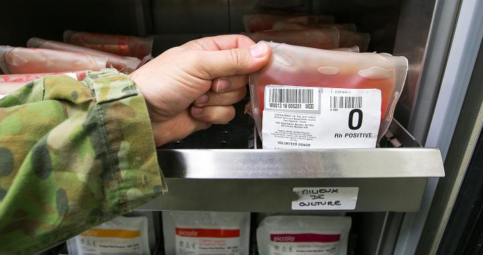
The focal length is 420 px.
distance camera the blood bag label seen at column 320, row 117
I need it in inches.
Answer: 14 inches.
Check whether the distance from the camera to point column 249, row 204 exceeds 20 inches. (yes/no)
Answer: No.
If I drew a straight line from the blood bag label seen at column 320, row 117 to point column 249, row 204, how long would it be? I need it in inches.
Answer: 4 inches.
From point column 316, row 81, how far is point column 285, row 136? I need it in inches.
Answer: 2 inches.
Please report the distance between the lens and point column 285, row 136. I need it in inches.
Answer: 15 inches.
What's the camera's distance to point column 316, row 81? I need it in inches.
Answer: 14 inches.
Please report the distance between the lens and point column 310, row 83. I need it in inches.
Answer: 14 inches.
